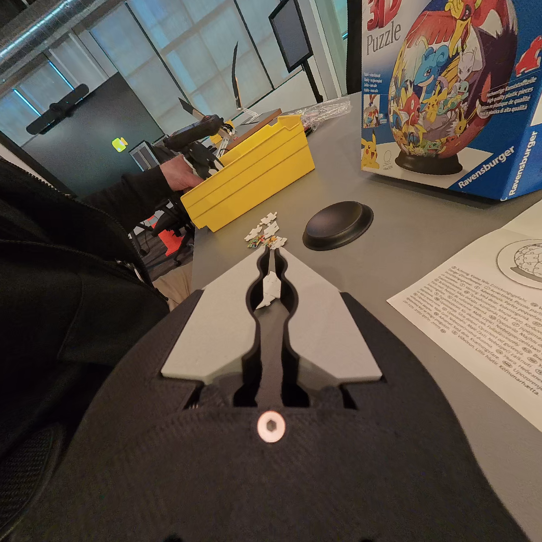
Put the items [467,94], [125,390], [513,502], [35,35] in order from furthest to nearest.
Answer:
[35,35]
[467,94]
[513,502]
[125,390]

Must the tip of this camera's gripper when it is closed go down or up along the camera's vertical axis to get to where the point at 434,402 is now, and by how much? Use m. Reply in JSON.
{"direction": "down", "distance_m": 0.049}

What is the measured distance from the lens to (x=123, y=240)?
347mm

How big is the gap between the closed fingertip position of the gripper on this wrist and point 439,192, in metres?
0.211

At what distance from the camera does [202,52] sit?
384.9 cm

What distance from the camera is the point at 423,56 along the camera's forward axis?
19.9 cm

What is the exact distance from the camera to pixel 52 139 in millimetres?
2877

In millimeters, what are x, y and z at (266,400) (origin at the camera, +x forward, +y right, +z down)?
(175, -4, 100)

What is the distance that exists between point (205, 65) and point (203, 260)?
5.085 metres

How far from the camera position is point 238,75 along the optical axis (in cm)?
413.1

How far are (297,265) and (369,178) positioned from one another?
0.962 feet

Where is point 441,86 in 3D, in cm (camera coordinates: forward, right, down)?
(19.3, 14.5, -15.6)

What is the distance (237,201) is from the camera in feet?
1.606

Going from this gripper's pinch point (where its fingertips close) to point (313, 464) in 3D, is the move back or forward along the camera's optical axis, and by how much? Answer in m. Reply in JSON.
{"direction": "back", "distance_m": 0.108}

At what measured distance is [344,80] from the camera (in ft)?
13.617

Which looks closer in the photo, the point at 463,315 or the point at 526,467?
the point at 526,467

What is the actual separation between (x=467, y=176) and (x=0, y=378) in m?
0.408

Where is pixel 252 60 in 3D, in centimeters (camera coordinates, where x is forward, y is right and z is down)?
(407.1, -32.6, -376.7)

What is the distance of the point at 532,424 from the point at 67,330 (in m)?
0.330

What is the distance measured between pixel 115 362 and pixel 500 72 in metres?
0.404

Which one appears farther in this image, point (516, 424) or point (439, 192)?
point (439, 192)

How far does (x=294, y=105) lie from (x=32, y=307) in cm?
530.3

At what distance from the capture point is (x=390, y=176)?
0.282 metres

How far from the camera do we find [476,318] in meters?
0.143

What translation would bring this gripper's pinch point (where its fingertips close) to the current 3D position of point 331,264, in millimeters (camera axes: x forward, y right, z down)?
(94, 65, 8)

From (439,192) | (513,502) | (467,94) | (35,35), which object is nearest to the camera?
(513,502)

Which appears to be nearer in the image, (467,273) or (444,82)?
(467,273)
